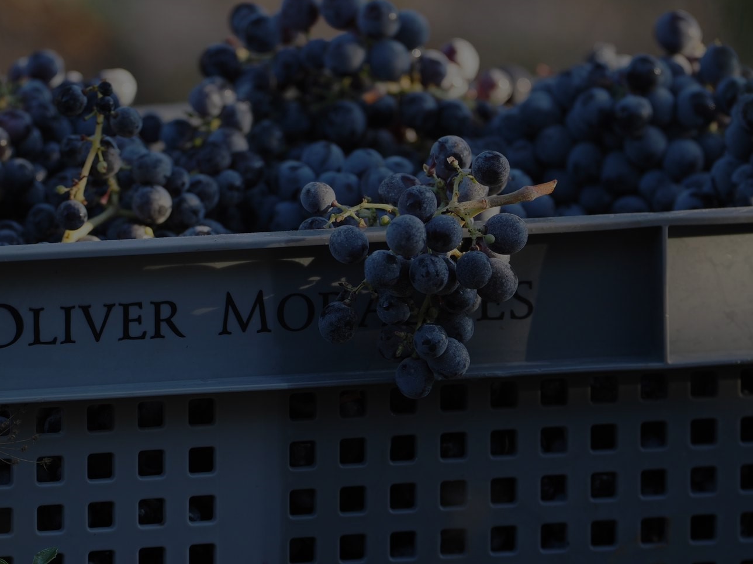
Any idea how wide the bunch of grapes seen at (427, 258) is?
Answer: 7.4cm
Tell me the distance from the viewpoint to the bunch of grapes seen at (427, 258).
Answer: 51.7cm
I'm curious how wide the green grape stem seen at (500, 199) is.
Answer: 0.4cm
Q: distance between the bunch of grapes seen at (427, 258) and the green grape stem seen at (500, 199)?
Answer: 3.6cm
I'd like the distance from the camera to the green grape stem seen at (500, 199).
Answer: 53.5cm
